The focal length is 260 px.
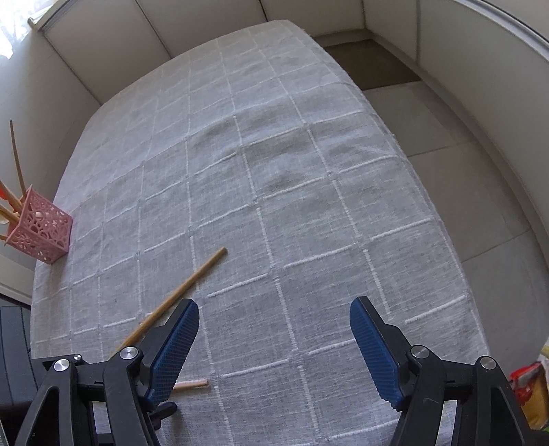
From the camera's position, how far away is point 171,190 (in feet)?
0.873

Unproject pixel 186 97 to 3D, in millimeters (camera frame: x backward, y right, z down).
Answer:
(-359, -146, -219)

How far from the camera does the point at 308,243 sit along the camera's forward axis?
198 mm

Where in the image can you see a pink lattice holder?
(44, 230)

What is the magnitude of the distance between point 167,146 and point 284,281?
242 mm

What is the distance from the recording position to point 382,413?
12.9cm

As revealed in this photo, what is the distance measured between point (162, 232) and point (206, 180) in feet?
0.231

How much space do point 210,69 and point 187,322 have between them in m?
0.450

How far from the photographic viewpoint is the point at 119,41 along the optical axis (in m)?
0.601

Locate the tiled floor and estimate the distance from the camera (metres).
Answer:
[463, 171], 0.494 metres

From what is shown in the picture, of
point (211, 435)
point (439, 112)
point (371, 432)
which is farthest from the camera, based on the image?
point (439, 112)

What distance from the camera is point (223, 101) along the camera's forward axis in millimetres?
321

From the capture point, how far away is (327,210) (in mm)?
205

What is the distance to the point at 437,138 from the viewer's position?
550 mm

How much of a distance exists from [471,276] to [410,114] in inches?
18.67

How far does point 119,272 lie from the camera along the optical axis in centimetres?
24.1

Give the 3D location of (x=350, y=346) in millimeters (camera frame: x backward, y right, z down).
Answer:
(-158, 51, 78)

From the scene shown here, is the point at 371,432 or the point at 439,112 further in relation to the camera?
the point at 439,112

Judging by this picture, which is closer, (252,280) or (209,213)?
(252,280)
